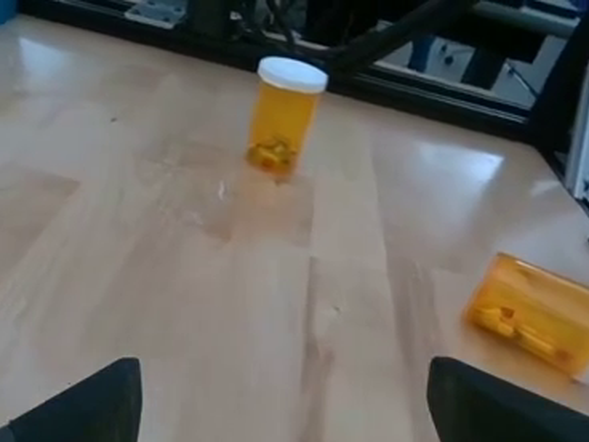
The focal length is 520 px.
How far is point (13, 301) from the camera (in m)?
0.22
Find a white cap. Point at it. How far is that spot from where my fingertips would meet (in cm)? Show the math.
Where the fingertips would meet: at (289, 383), depth: about 11.0 cm
White cap: at (285, 72), depth: about 33.2 cm
Ahead = object depth - fingertip depth = 33.2 - 11.0 = 22.2 cm
Right of the fingertips: about 1.9 cm
Down from the fingertips: about -16.0 cm
Distance = sqrt(ahead^2 + right^2 + down^2) = sqrt(22.2^2 + 1.9^2 + (-16.0)^2) = 27.4 cm
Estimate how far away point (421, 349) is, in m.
0.26
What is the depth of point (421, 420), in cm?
22.0
